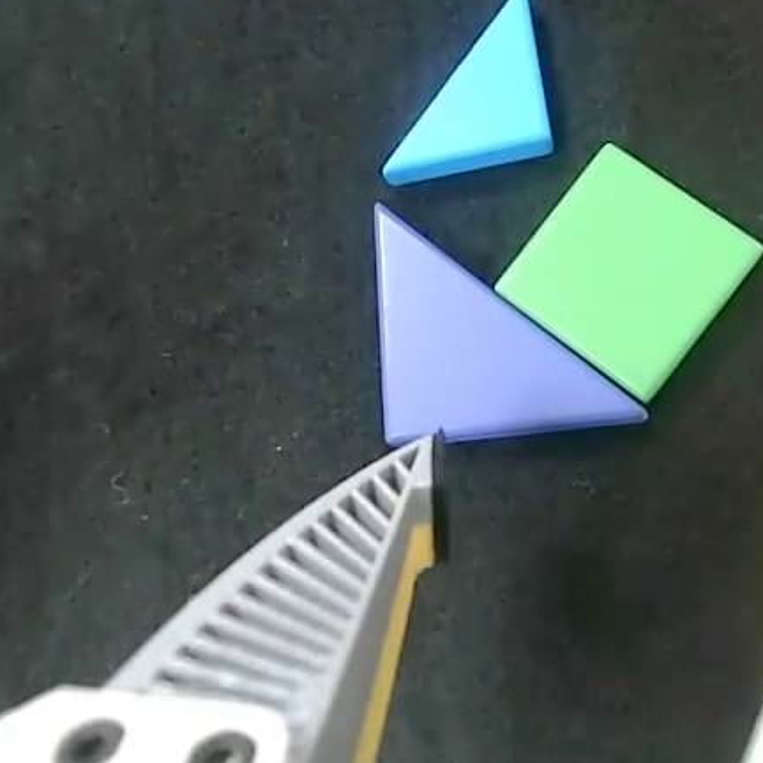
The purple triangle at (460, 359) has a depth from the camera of 0.142 m.
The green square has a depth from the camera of 0.140 m.
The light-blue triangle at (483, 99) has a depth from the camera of 0.155 m.
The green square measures 0.034 m across.
